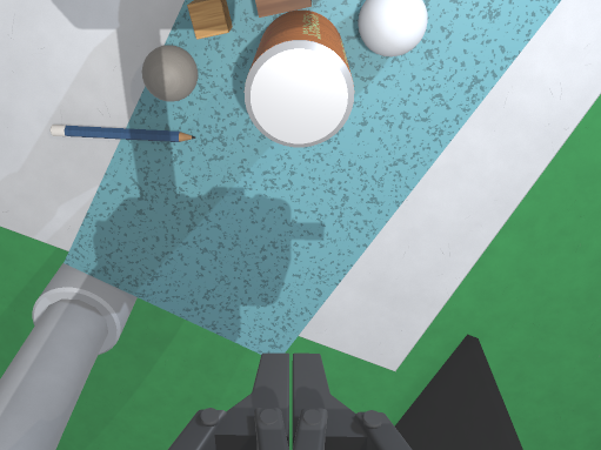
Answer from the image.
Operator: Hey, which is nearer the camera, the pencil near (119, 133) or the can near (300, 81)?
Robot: The can
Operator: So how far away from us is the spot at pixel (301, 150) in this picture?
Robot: 468 millimeters
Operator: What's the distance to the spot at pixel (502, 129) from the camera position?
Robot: 457 millimeters
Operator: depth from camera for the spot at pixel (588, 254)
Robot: 1512 millimeters
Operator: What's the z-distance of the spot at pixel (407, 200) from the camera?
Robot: 492 millimeters
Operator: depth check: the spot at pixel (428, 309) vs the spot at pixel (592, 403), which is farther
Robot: The spot at pixel (592, 403)
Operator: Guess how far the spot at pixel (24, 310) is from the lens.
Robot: 1642 millimeters
